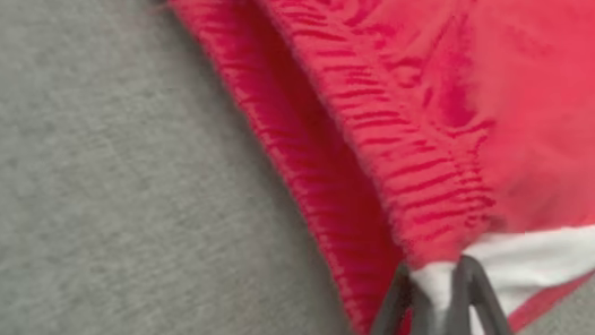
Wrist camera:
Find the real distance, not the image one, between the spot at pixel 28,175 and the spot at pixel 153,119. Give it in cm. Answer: Approximately 3.0cm.
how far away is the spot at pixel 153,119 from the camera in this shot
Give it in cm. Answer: 14.2cm or so.
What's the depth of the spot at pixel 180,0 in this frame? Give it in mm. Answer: Somewhere near 160mm.
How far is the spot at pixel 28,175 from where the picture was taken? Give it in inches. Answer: That's 4.8in.
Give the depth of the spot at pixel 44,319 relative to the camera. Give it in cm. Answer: It's roughly 10.6cm from the lens.
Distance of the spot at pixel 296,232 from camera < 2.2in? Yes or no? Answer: No
